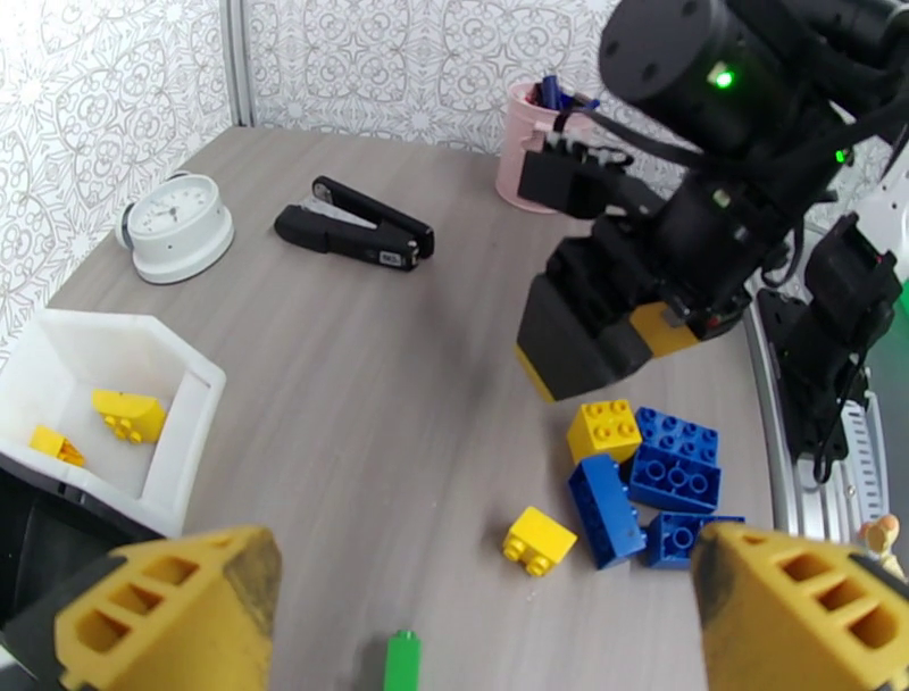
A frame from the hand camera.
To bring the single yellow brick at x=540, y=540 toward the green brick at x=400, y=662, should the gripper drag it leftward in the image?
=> yes
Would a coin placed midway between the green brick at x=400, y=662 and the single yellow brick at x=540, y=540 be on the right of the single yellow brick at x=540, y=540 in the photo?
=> no
